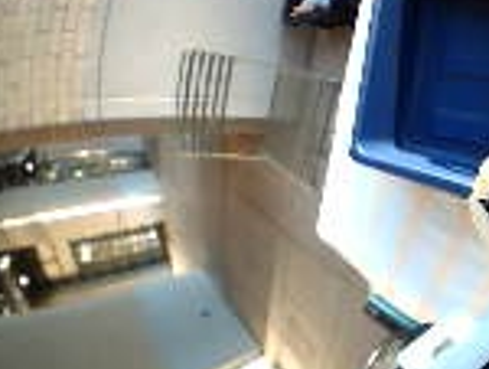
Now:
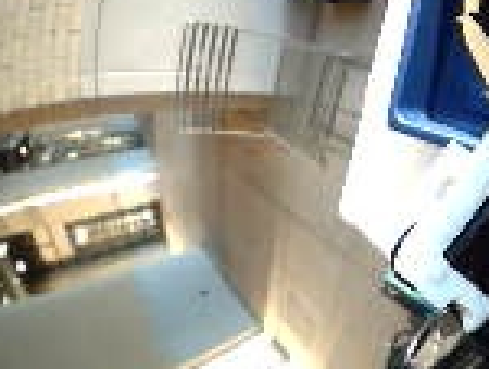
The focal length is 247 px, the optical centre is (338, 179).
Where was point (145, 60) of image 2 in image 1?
[145, 85]
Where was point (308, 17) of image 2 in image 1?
[303, 44]
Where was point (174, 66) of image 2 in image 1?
[173, 92]
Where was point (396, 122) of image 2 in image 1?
[359, 155]
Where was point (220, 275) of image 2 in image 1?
[221, 298]
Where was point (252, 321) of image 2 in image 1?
[253, 344]
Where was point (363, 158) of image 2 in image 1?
[338, 183]
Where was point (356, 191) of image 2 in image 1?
[334, 215]
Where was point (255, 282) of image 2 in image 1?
[257, 305]
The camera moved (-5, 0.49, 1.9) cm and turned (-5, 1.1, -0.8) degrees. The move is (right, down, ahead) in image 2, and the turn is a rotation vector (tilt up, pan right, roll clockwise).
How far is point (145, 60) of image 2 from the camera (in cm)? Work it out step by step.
Match in image 1: (145, 85)
Lens distortion: too large to triangulate
Depth ≈ 84.6 cm
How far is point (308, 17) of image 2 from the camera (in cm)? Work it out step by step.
Match in image 1: (303, 44)
Lens distortion: too large to triangulate
Depth ≈ 138.6 cm
